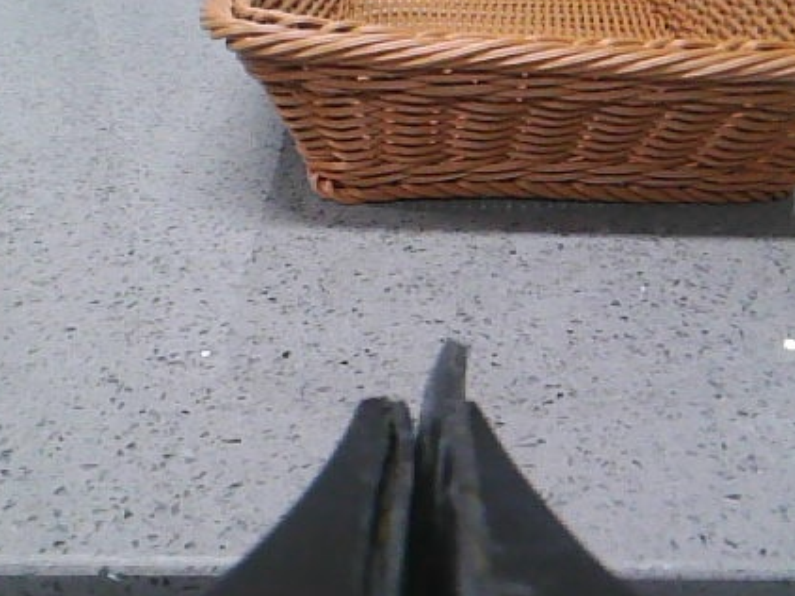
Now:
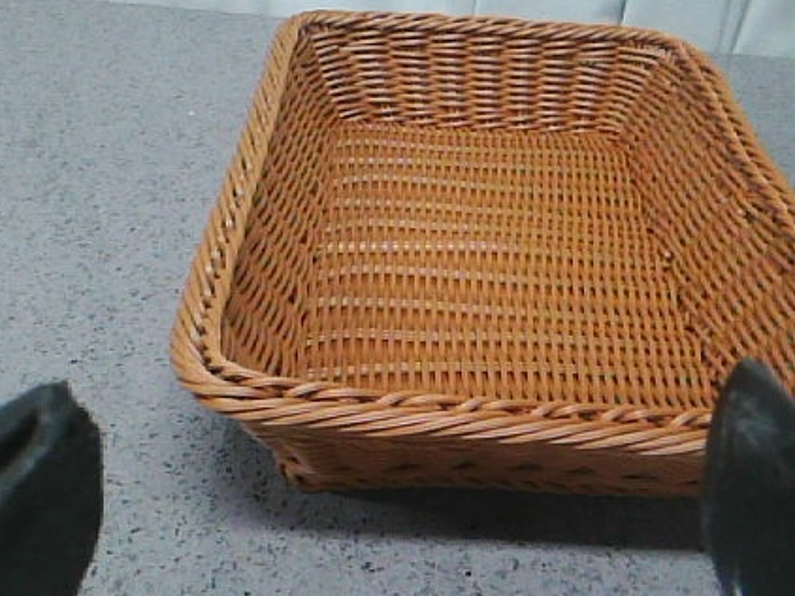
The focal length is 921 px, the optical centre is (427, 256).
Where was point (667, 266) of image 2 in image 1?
hidden
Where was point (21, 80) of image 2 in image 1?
out of view
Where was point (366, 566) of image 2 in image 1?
[407, 248]
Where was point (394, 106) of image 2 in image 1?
out of view
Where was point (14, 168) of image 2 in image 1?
[37, 19]
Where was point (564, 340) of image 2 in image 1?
hidden
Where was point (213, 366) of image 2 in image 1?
[242, 14]
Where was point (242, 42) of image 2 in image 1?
out of view
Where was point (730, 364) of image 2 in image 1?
hidden
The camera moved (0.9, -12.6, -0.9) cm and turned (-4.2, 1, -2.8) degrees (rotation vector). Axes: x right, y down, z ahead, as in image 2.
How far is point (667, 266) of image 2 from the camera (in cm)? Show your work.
Same point in image 1: hidden, so can't triangulate
Depth by eye ≈ 44.5 cm
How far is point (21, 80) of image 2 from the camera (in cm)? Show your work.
Same point in image 1: out of view, so can't triangulate
Depth by eye ≈ 57.9 cm
